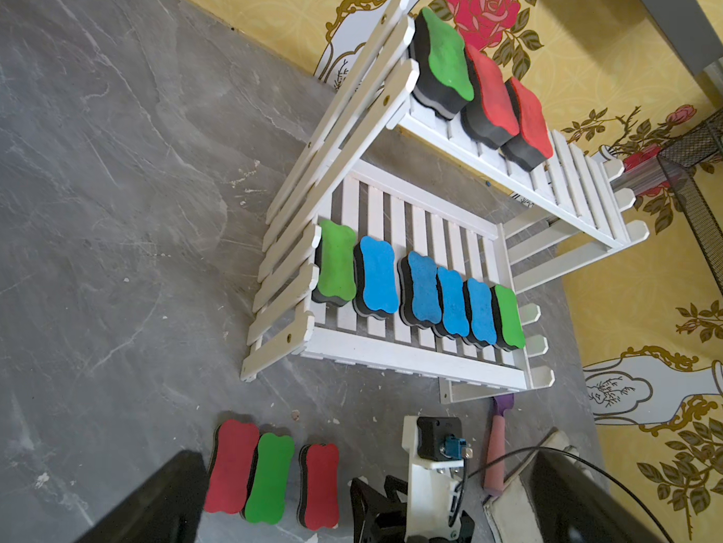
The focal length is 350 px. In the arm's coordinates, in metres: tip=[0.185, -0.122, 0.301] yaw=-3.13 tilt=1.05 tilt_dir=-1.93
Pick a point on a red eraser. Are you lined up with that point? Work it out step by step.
Red eraser: at (232, 466)
Spot straight below the gripper: (191, 466)
Offset right in the image ≈ 0.032 m
Offset up in the image ≈ 0.000 m
Image right, in the arm's axes = (cos(yaw), sin(yaw)) = (cos(-3.13), sin(-3.13)) = (-1.000, -0.012)
Image up, in the arm's axes = (-sin(yaw), cos(yaw)) = (0.012, -1.000)
Move = offset right · image right + offset up · image up = 0.032 · (-1.000, -0.012) + 0.000 · (0.012, -1.000) = (-0.032, 0.000) m
Goal = tip + move = (0.185, -0.122) + (-0.032, 0.000) = (0.153, -0.122) m
Distance to move = √((-0.032)² + 0.000²) = 0.032 m
Lined up (within 0.02 m)? 0.032 ≥ 0.02, so no
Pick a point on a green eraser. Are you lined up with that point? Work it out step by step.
Green eraser: at (270, 477)
Spot straight below the gripper: (191, 466)
Offset right in the image ≈ 0.070 m
Offset up in the image ≈ -0.009 m
Image right, in the arm's axes = (cos(yaw), sin(yaw)) = (cos(-3.13), sin(-3.13)) = (-1.000, -0.012)
Image up, in the arm's axes = (-sin(yaw), cos(yaw)) = (0.012, -1.000)
Move = offset right · image right + offset up · image up = 0.070 · (-1.000, -0.012) + (-0.009) · (0.012, -1.000) = (-0.070, 0.008) m
Goal = tip + move = (0.185, -0.122) + (-0.070, 0.008) = (0.115, -0.114) m
Distance to move = √((-0.070)² + 0.008²) = 0.070 m
Lined up (within 0.02 m)? 0.070 ≥ 0.02, so no
